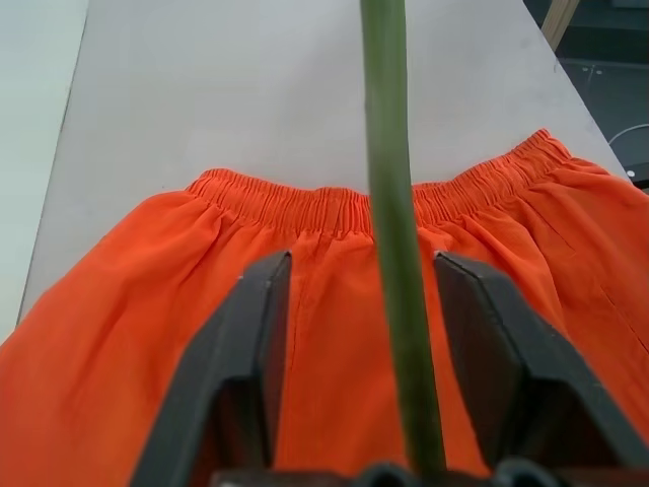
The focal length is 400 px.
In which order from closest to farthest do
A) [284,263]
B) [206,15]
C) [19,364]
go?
[284,263] < [19,364] < [206,15]

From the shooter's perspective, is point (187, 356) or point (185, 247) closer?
point (187, 356)

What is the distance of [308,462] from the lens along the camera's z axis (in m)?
0.173

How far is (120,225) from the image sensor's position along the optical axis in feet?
0.681

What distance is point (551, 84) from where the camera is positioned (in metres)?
0.288

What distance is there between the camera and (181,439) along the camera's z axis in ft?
0.196

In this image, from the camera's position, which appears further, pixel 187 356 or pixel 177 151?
pixel 177 151

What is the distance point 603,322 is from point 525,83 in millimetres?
184

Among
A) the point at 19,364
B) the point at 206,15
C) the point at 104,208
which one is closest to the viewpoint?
the point at 19,364

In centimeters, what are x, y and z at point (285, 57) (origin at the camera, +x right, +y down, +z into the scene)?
(-3.2, -15.3, 32.7)

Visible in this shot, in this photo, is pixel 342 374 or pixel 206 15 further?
pixel 206 15

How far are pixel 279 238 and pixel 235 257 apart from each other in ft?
0.085

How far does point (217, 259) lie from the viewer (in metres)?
0.215

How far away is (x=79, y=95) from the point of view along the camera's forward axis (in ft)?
1.083

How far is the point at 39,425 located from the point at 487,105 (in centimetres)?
32.1

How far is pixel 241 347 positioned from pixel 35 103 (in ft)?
1.225

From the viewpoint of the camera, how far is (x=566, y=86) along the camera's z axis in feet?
0.939

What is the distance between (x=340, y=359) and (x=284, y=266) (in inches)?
4.45

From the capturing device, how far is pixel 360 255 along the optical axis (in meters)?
0.213

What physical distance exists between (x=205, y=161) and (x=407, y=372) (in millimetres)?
232

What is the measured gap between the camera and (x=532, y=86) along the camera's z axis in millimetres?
288

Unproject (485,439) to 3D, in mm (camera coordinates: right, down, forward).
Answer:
(31, 39, 78)

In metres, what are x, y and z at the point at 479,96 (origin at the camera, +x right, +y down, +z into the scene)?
(0.112, -0.106, 0.289)
